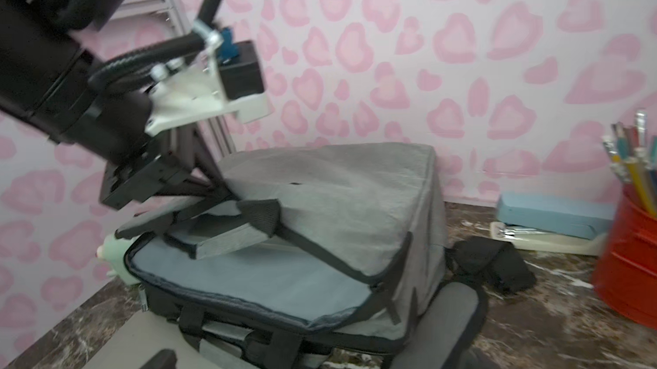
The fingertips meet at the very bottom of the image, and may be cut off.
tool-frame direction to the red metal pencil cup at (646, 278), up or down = down
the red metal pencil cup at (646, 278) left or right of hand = right
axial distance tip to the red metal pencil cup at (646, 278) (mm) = 154
